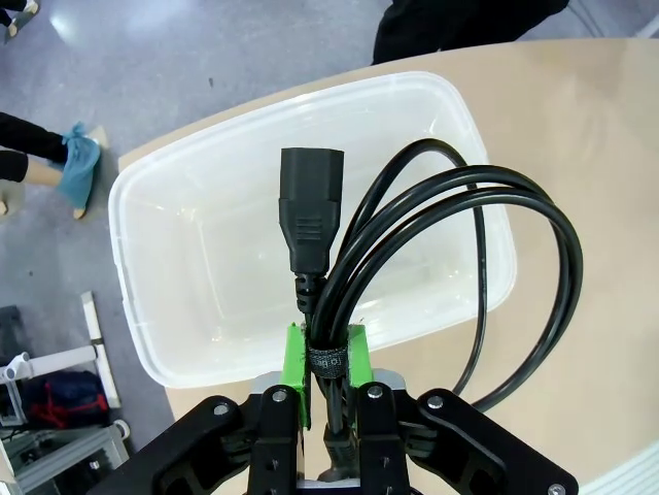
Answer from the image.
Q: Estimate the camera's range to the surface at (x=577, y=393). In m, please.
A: approx. 0.365 meters
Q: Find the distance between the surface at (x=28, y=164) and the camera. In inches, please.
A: approx. 40.6 inches
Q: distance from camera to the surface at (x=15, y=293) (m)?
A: approx. 1.441 meters
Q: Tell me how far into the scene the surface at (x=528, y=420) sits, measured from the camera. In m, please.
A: approx. 0.370 meters
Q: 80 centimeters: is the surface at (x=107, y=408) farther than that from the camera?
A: yes
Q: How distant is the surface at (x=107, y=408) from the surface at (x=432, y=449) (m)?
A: approx. 1.663 meters
